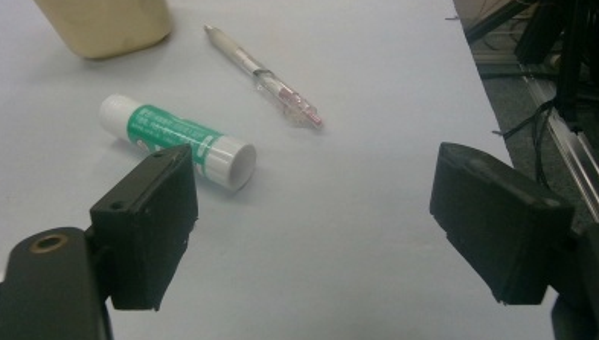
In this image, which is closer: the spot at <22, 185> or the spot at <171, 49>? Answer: the spot at <22, 185>
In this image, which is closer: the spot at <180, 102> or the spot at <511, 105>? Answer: the spot at <180, 102>
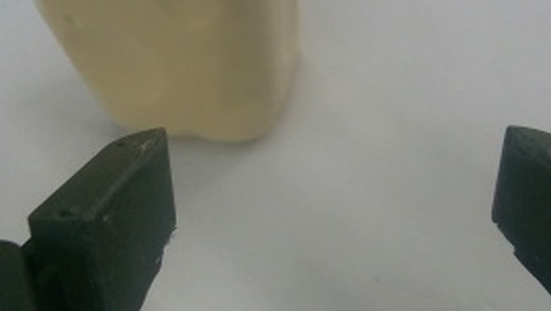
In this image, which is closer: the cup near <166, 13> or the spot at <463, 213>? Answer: the cup near <166, 13>
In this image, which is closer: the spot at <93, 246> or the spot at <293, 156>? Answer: the spot at <93, 246>
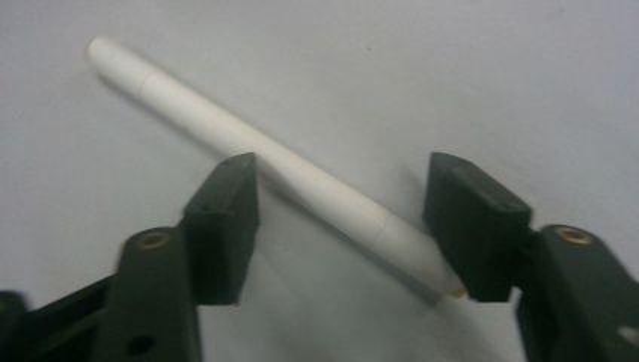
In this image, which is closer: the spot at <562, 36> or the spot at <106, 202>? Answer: the spot at <106, 202>
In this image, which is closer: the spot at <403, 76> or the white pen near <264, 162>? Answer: the white pen near <264, 162>
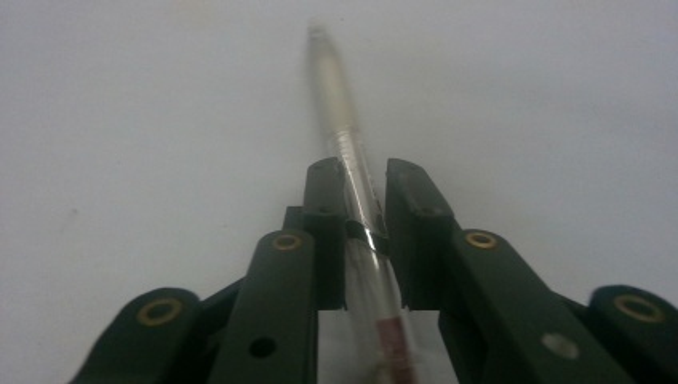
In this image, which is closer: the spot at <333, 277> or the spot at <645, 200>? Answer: the spot at <333, 277>
